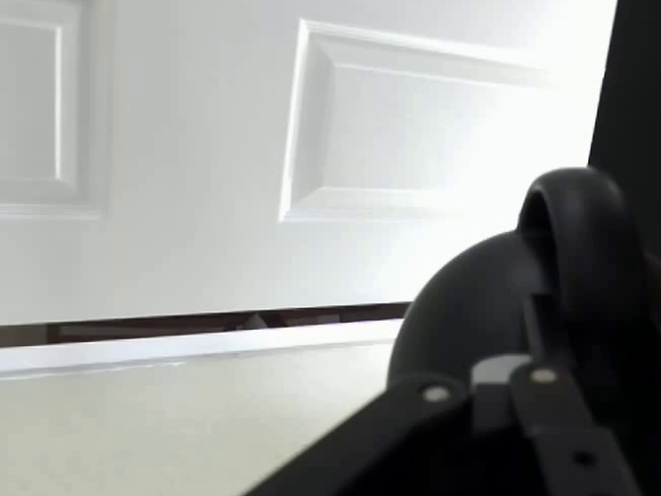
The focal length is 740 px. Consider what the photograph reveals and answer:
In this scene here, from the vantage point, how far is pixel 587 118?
102.9cm

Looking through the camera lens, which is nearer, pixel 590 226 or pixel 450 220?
pixel 590 226

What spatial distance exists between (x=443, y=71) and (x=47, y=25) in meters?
0.429

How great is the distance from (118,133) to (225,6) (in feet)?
0.550

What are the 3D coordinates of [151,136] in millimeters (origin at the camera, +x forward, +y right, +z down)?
(807, -178, -114)

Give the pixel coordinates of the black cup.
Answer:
(463, 305)

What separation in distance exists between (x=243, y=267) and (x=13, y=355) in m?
0.246

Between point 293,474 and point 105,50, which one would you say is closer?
point 293,474

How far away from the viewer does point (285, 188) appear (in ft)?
2.888

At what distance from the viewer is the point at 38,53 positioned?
0.747 meters

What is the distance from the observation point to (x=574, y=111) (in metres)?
1.014

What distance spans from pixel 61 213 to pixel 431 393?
73.7cm

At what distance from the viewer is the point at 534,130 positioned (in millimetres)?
997

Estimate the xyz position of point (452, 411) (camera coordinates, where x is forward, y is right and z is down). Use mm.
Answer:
(114, 19, 25)

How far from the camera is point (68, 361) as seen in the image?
0.778 meters

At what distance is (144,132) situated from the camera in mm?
804

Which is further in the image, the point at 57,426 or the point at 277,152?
the point at 277,152

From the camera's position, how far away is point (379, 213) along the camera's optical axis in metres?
0.942
